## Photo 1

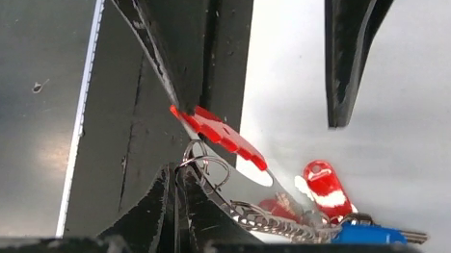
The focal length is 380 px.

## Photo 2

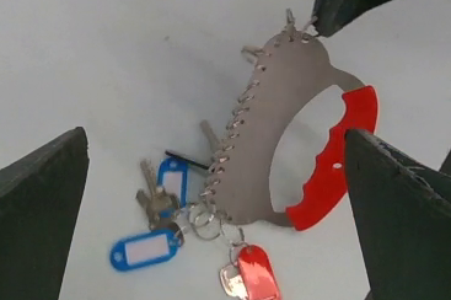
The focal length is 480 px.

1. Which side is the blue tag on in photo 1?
right
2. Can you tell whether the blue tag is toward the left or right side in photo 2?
left
